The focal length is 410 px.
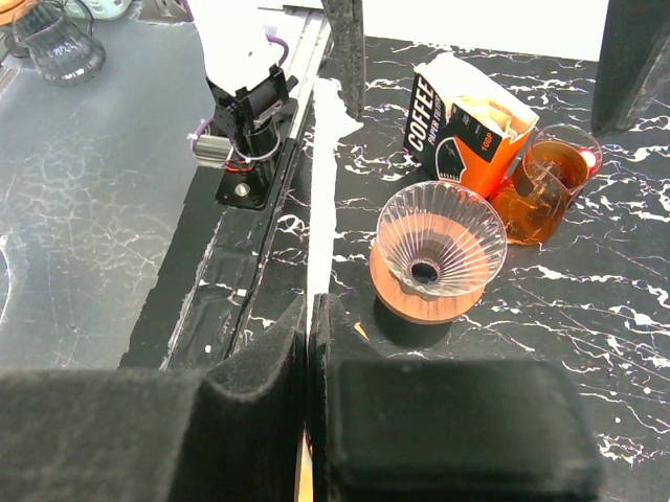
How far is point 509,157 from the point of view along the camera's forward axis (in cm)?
45.9

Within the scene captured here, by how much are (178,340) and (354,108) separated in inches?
17.06

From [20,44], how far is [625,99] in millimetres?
814

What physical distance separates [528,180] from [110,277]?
50.8 cm

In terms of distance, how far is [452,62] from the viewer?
0.472 metres

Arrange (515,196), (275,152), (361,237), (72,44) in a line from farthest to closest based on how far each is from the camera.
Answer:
(72,44), (275,152), (361,237), (515,196)

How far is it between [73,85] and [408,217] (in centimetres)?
64.3

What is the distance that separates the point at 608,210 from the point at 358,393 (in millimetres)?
607

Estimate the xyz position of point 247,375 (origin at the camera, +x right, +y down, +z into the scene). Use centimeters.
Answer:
(-1.6, 2.2, 7.3)

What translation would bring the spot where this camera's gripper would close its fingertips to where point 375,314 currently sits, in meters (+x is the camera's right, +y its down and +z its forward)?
(0.054, 0.053, 0.333)

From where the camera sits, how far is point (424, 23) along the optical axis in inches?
26.56

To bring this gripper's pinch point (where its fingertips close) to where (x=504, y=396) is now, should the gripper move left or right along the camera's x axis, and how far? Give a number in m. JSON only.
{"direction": "right", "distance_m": 0.021}

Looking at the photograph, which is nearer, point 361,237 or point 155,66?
point 361,237

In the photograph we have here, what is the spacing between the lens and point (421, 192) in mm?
327

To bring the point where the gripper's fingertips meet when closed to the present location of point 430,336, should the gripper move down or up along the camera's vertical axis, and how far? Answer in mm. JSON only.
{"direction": "down", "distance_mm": 76}

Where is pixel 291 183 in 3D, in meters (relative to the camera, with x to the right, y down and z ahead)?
(-0.061, -0.098, 0.566)

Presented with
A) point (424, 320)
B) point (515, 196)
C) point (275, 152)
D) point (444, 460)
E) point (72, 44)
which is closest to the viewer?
point (444, 460)

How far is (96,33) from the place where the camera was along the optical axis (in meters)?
0.724

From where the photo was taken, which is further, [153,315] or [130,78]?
[130,78]

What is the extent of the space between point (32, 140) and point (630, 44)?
2.483 ft

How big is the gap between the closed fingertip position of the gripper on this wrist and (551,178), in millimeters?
352

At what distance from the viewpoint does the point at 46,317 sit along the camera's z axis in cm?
49.8

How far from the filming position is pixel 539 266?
500 millimetres

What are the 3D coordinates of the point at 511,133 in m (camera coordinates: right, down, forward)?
(0.184, -0.127, 0.428)

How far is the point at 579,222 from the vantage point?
52.4cm

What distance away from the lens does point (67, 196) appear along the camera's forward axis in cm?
57.6

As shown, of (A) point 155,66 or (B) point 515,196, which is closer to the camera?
(B) point 515,196
